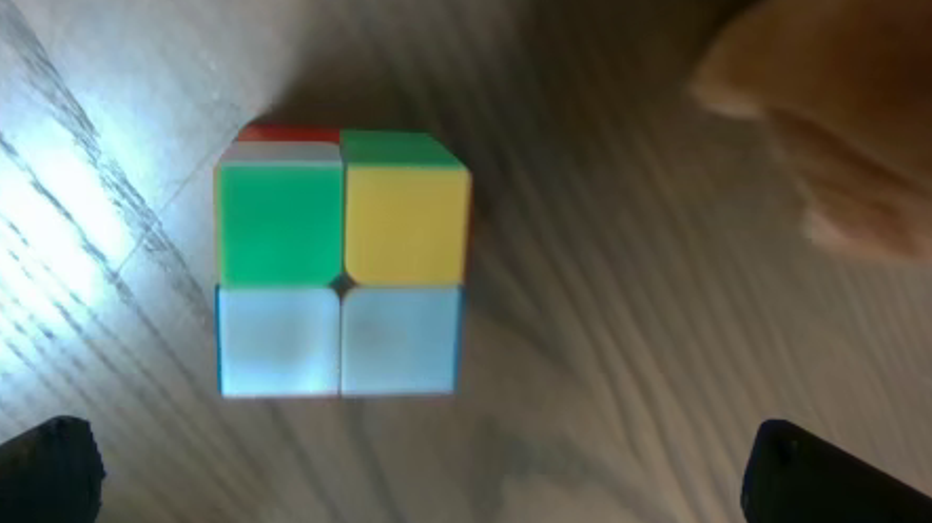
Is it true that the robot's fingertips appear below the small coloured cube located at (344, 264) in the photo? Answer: Yes.
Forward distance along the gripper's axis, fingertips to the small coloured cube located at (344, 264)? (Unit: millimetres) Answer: 48 millimetres from the fingertips.
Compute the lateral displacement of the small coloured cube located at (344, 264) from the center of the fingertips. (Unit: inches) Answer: Estimate: 0.5 inches left.
